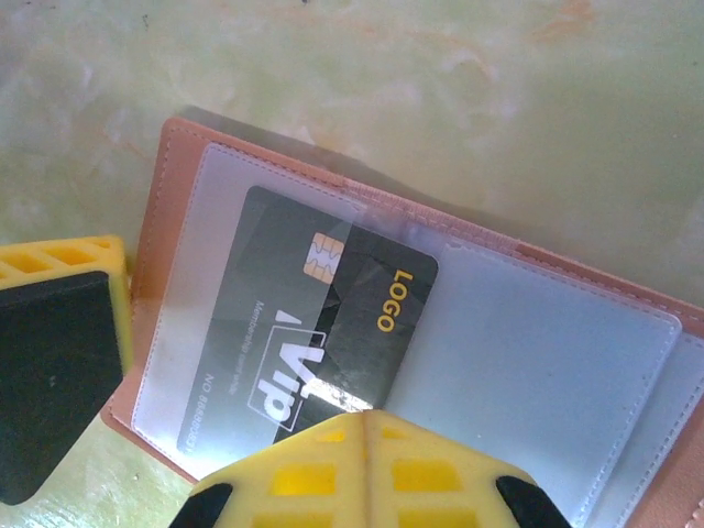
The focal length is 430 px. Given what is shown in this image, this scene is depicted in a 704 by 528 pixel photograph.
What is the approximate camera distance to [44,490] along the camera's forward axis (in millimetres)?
163

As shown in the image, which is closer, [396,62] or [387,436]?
[387,436]

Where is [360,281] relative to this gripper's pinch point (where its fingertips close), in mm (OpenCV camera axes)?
(0, -32, 19)

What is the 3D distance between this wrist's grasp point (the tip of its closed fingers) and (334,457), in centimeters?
2.2

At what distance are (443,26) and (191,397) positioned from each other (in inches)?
4.96

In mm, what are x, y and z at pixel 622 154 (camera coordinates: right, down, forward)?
(58, -24, 93)

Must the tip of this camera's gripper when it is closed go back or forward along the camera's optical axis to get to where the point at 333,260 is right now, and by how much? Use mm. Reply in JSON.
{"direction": "forward", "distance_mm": 21}

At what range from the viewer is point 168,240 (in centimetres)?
13.3

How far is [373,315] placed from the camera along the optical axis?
112 mm

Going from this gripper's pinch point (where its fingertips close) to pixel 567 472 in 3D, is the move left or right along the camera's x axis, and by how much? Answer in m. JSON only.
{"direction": "right", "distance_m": 0.049}

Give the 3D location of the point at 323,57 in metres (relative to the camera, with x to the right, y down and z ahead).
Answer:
(-0.008, -0.054, 0.112)

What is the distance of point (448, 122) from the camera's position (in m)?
0.10

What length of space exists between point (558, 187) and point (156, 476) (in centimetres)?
15.3

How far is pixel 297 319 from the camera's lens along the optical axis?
0.389 feet

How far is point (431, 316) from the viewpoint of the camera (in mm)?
108

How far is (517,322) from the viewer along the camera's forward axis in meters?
0.10

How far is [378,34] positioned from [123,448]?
15.5 centimetres

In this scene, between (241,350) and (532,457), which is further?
(241,350)

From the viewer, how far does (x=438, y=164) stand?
0.11 metres

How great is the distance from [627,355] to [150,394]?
13.7cm

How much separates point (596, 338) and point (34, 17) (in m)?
0.20

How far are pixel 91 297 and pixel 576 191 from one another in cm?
11.4

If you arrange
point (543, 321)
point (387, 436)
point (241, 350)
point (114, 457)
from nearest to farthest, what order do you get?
point (387, 436), point (543, 321), point (241, 350), point (114, 457)

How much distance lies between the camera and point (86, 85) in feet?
0.45

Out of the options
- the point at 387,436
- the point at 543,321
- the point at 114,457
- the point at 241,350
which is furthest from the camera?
the point at 114,457

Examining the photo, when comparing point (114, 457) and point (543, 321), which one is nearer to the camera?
point (543, 321)

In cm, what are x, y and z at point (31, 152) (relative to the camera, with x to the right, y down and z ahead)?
(-11.4, -4.0, 14.9)
